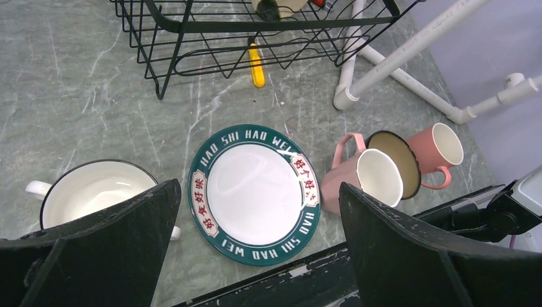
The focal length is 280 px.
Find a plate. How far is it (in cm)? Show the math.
Pixel: (254, 191)
Endpoints: (254, 125), (254, 265)
Size in pixels = 265 - 125 = 140 px
Physical size ≈ 19.8 cm
Distance from the camera = focal length · physical size / size in pixels = 280 · 19.8 / 140 = 39.6 cm
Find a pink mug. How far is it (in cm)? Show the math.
Pixel: (435, 143)
Endpoints: (428, 127), (448, 184)
Size in pixels = √((448 - 428)² + (184 - 127)²) = 60 px
Physical size ≈ 10.6 cm
Distance from the camera = focal length · physical size / size in pixels = 280 · 10.6 / 60 = 49.5 cm
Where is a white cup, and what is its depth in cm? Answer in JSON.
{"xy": [102, 182], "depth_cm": 29.3}
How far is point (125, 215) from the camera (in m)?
0.094
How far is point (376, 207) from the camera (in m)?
0.103
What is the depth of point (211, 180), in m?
0.375
